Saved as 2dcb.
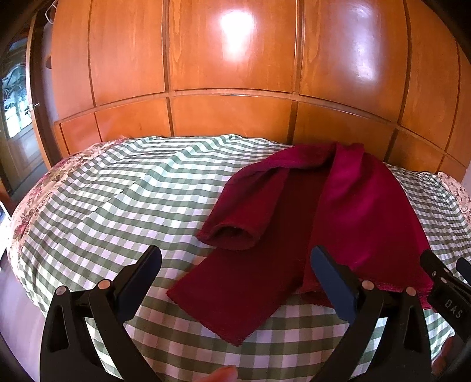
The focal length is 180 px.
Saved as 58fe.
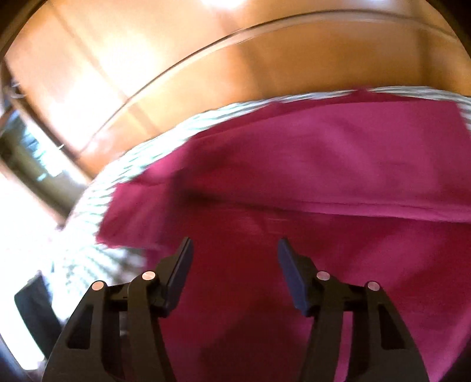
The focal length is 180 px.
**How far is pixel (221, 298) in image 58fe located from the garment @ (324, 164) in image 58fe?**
5.7 inches

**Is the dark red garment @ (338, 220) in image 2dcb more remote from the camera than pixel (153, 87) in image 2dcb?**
No

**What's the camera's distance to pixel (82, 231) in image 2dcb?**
8.9 inches

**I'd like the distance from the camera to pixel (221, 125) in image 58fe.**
10.7 inches

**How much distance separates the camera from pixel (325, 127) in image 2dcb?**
18.7 inches

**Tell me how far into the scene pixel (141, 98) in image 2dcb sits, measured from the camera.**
19.7 inches

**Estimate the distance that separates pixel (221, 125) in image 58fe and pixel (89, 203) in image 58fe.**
22.1 inches

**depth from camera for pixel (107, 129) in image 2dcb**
23.2 inches

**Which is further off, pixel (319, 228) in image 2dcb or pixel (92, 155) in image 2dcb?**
Pixel (92, 155) in image 2dcb

